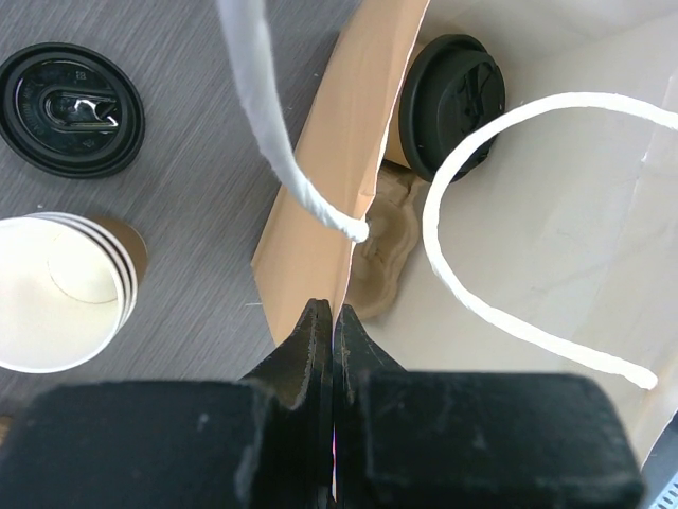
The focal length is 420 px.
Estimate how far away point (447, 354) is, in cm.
25.7
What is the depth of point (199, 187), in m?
0.340
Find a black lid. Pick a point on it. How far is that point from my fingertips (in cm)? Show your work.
Where the fingertips would meet: at (330, 307), depth ~ 14.9 cm
Black lid: at (71, 113), depth ~ 27.1 cm
Ahead = object depth - fingertip depth = 27.1 - 14.9 = 12.2 cm
Right of the fingertips ~ -17.4 cm
Down from the fingertips ~ -11.2 cm
Total distance = sqrt(ahead**2 + right**2 + down**2) = sqrt(12.2**2 + (-17.4)**2 + (-11.2)**2) = 24.0 cm
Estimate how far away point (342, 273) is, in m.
0.129
